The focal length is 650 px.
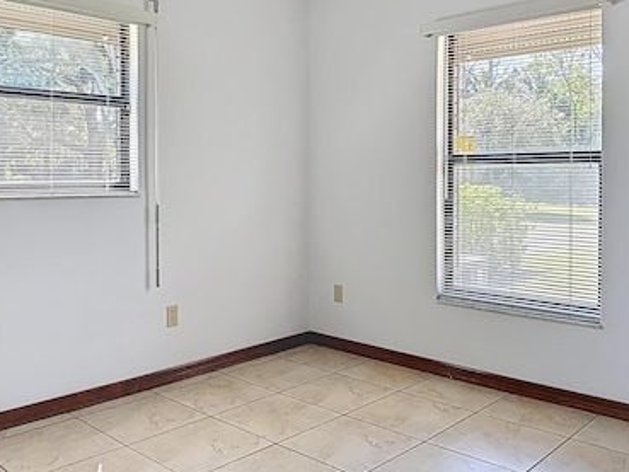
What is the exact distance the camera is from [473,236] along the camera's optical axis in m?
3.63

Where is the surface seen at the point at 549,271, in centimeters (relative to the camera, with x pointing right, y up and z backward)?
(118, -17, -334)

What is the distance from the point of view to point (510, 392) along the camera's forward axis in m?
3.51

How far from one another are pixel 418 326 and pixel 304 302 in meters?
0.91

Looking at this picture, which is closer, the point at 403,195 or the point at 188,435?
the point at 188,435

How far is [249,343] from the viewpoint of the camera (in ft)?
13.6

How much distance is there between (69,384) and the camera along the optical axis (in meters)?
3.27

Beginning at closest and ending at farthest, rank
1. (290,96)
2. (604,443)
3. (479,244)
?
(604,443)
(479,244)
(290,96)

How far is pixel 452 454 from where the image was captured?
279 cm

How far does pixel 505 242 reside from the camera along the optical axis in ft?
11.5

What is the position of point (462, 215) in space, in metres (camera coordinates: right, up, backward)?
(0.83, 0.12, -3.67)

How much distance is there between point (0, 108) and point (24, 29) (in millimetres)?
393

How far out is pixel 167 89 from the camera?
3.53m

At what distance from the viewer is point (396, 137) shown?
389cm

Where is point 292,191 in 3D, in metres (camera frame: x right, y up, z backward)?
(-0.15, 0.30, -4.33)

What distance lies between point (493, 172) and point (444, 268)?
619 mm

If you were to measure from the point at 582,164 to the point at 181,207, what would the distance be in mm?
2114

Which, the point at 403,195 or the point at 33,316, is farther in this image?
the point at 403,195

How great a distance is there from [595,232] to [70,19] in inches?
109

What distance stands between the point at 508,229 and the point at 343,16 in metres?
1.74

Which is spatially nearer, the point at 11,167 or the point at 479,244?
the point at 11,167

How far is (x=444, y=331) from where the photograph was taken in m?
3.77

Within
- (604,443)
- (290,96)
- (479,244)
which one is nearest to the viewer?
(604,443)
